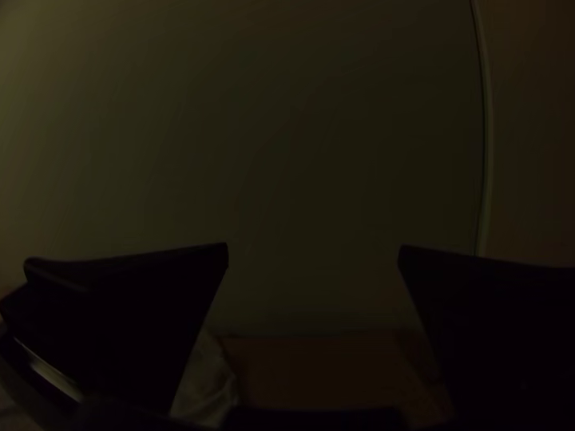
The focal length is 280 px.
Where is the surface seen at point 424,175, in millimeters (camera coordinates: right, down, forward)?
(299, -83, 543)

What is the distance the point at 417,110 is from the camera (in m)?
0.51

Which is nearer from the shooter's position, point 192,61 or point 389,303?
point 192,61

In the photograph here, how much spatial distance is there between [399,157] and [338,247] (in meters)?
0.23

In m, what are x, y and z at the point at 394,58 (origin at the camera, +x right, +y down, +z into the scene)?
(0.228, -0.336, 0.488)

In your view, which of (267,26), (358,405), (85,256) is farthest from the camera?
(85,256)

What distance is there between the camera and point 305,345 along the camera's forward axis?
0.53 metres

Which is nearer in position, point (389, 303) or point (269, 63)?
point (269, 63)

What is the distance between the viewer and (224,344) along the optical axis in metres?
0.53

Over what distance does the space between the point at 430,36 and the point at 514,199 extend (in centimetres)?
43.9

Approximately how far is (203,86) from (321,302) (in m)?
0.52

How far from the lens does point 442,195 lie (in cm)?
55.6

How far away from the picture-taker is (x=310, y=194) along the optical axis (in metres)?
0.54

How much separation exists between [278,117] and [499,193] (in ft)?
1.83

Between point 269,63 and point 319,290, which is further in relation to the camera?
point 319,290

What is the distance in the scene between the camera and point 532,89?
36.3 centimetres

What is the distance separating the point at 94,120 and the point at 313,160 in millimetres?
512

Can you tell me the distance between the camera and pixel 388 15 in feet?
1.52

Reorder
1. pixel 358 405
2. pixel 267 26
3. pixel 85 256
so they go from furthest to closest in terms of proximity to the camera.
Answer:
pixel 85 256 > pixel 267 26 > pixel 358 405

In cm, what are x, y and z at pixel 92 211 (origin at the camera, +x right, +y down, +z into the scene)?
(-46.5, 0.6, 53.2)

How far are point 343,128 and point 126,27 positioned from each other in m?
0.57

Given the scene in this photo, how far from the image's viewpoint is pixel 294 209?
0.55 m

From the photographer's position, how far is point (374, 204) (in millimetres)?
552
